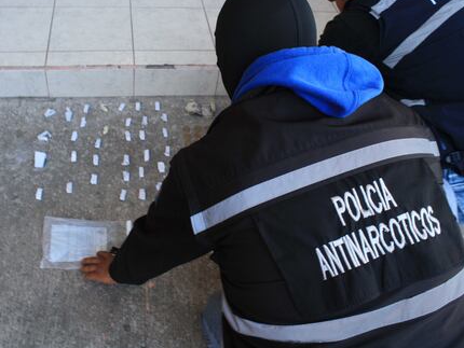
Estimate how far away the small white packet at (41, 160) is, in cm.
196.3
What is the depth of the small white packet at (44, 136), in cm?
206.5
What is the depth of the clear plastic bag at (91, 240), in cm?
176.7
